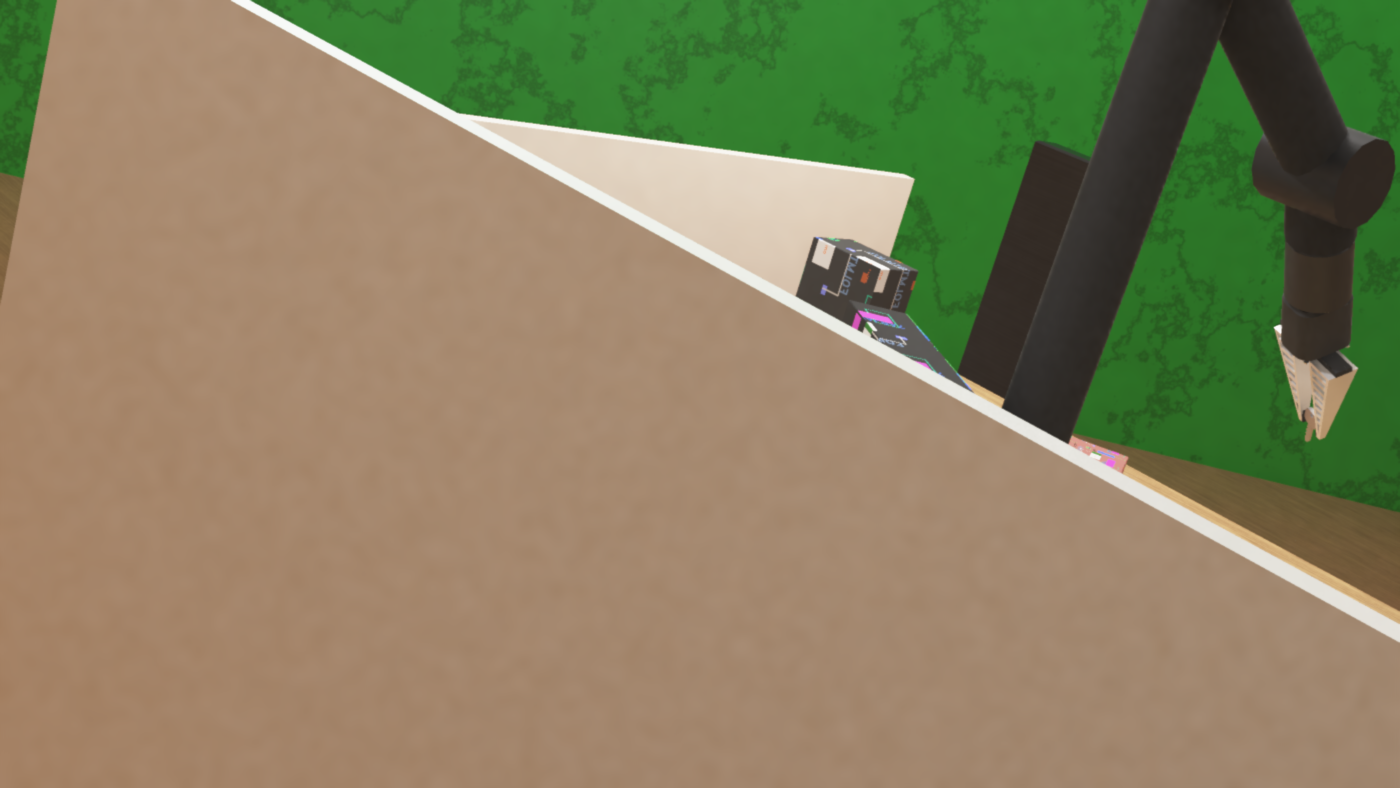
Check which of the surface at (x=1207, y=83) and the surface at (x=873, y=291) is farther from the camera. -> surface at (x=1207, y=83)
From this vantage point, how far off is the surface at (x=811, y=264)? (Unit: m) -> 2.09
Would you say the surface at (x=823, y=294) is behind the surface at (x=1361, y=313), depth-wise, from the camera's view? -> no
